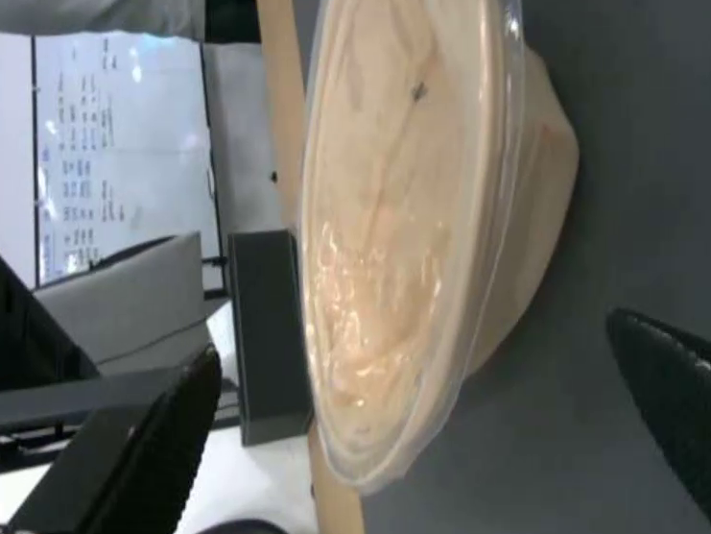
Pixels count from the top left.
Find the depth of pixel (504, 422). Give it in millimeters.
206 mm
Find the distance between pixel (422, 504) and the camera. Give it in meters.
0.294 m
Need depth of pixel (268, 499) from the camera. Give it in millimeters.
655 mm
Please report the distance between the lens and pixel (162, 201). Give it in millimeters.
2789 mm
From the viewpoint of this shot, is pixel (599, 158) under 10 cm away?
no
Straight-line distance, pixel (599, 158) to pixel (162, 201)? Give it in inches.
114.9 in
